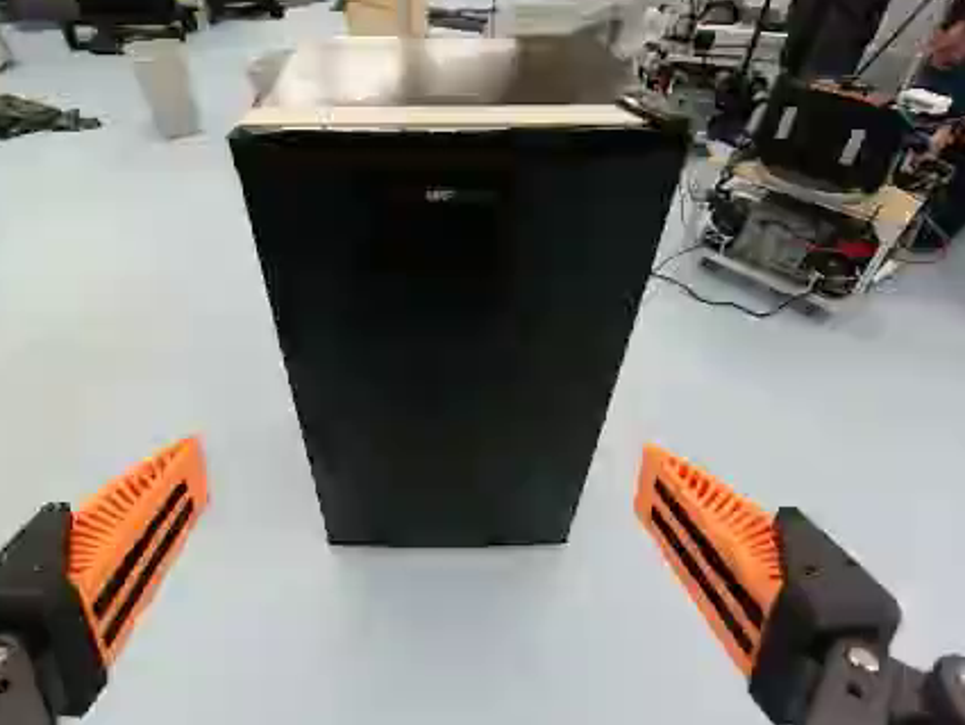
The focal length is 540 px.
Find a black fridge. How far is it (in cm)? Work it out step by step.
Pixel: (450, 323)
Edge pixels: (266, 290), (643, 290)
Span in the image = 643 - 266 = 377 px
Real span ~ 45.4 cm
Depth = focal length * real span / span in the image = 540 * 45.4 / 377 = 65.0 cm
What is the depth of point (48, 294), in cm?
172.5
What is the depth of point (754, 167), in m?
1.394
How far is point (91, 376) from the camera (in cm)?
143.8
